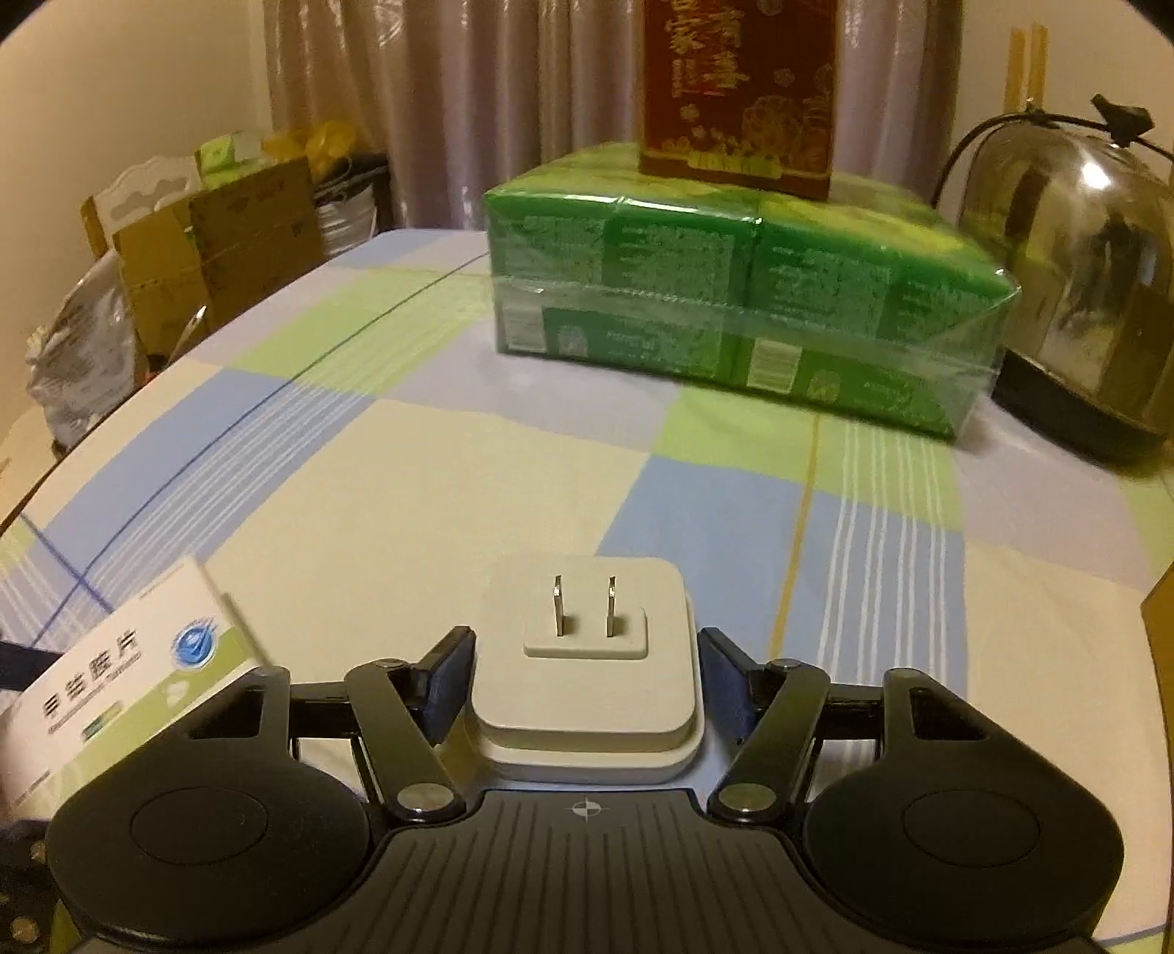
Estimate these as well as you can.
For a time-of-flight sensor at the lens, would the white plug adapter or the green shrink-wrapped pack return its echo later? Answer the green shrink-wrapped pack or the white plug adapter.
the green shrink-wrapped pack
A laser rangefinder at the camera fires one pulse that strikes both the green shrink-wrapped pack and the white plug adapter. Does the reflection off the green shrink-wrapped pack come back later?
yes
